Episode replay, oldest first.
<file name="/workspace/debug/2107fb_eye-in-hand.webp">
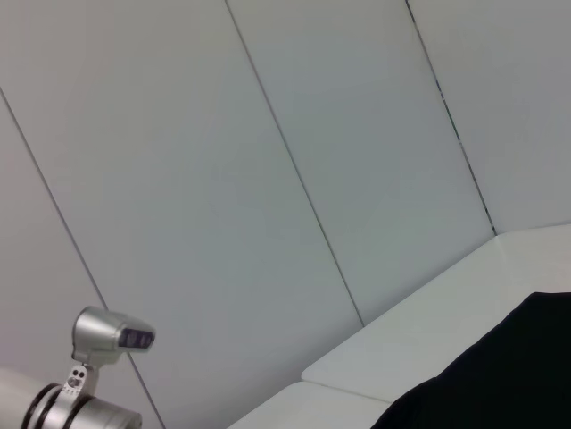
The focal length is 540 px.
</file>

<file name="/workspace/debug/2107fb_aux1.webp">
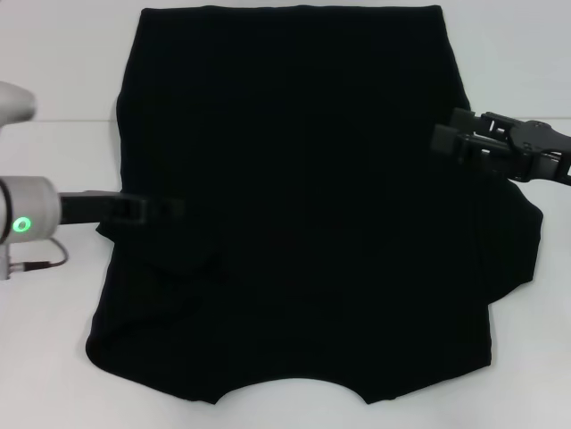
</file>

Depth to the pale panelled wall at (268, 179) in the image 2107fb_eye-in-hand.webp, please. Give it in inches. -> 37.2
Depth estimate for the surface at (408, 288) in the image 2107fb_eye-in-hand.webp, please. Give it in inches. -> 42.1
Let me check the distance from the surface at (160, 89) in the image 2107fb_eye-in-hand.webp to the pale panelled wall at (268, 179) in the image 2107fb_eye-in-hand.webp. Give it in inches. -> 9.1
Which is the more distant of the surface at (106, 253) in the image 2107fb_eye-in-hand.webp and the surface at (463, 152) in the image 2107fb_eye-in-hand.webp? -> surface at (463, 152) in the image 2107fb_eye-in-hand.webp
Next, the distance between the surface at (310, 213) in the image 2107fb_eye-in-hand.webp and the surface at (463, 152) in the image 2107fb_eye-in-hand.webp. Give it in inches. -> 15.5
